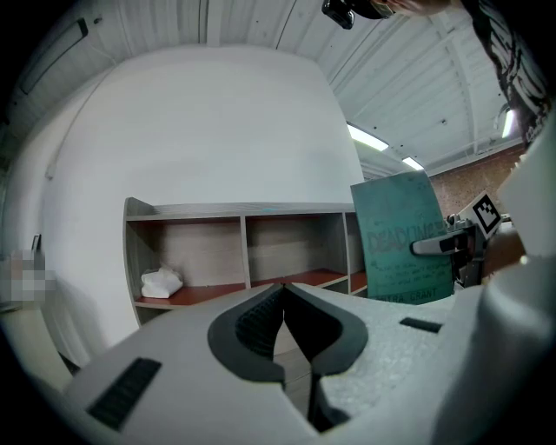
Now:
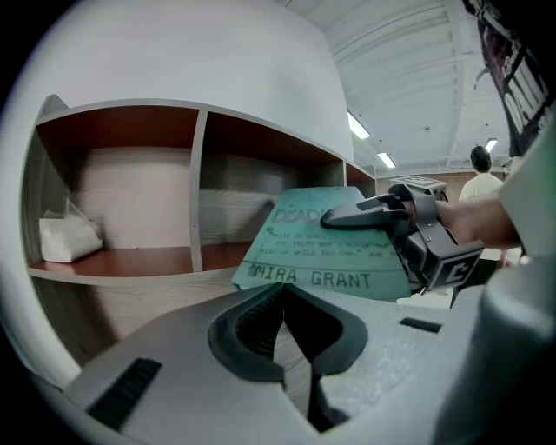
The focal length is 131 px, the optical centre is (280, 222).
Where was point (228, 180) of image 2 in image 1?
[262, 238]
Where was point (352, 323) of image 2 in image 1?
on the gripper
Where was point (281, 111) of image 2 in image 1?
[293, 176]
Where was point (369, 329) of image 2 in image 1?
on the gripper
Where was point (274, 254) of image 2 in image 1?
hidden
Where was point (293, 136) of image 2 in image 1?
[299, 213]
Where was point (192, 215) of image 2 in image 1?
[248, 273]
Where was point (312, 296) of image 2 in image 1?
on the gripper
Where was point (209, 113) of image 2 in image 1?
[247, 216]
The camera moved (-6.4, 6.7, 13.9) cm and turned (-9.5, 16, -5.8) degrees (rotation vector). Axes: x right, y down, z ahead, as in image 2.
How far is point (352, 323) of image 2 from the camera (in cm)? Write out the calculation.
Match in image 1: it moves with the camera, so can't triangulate
Estimated depth ≈ 4.7 cm
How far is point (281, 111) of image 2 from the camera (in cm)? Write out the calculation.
Match in image 1: (293, 176)
Lens distortion: too large to triangulate
Estimated depth ≈ 32.5 cm
